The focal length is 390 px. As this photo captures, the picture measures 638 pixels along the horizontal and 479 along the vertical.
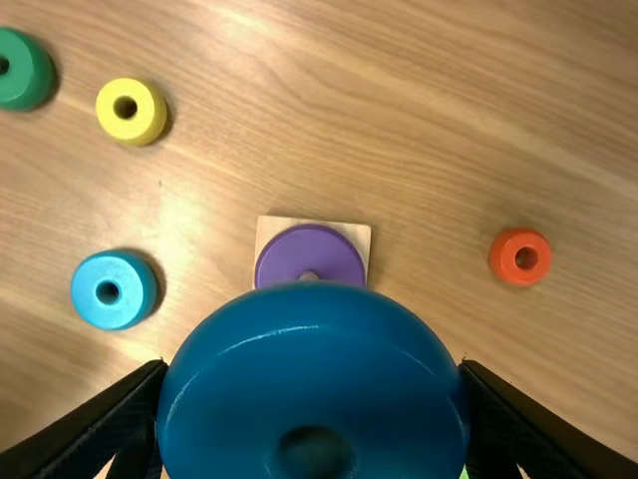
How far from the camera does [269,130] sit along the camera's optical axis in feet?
0.970

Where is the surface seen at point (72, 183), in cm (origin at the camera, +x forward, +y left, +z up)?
(30.1, 18.9, 4.6)

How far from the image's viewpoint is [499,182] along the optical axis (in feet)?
0.976

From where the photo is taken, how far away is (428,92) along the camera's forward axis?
292 millimetres

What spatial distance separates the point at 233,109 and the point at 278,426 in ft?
0.864

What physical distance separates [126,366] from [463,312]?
0.906ft

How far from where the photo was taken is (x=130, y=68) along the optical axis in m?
0.292

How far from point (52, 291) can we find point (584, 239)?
42.6 centimetres

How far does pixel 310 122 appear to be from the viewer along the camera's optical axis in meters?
0.295

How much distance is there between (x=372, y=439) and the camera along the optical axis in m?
0.078

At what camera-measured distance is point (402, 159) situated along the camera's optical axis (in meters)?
0.297

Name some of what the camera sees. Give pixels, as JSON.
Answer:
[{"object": "dark blue ring", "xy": [314, 374]}]

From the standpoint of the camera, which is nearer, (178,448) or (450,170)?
(178,448)

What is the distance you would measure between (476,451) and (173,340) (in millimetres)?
287

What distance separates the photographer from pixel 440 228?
301 mm

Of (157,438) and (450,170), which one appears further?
(450,170)

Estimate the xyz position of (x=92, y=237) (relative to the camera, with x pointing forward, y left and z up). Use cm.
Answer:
(30.5, 17.5, 0.3)

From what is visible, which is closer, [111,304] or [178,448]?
[178,448]
